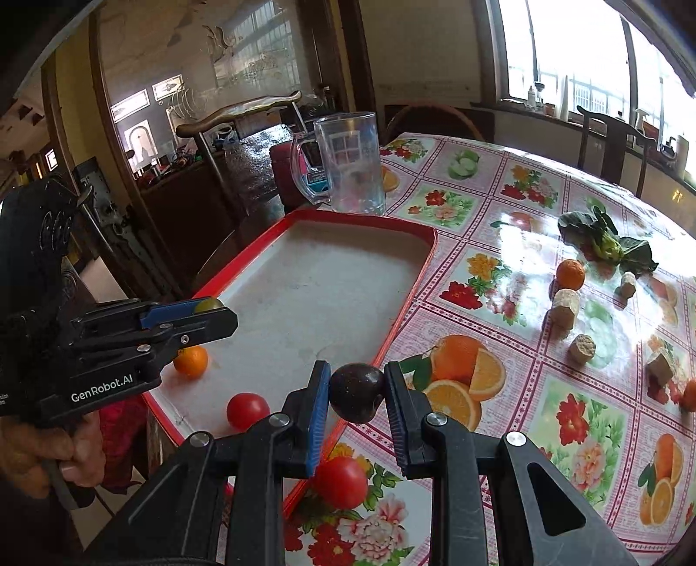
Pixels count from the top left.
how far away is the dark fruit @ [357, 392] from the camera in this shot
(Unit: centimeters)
10.2
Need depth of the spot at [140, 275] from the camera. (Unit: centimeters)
89.1
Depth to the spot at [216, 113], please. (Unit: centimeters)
53.1
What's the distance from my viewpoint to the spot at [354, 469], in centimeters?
13.1
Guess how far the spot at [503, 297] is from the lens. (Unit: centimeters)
23.1
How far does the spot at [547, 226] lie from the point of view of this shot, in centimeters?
29.5
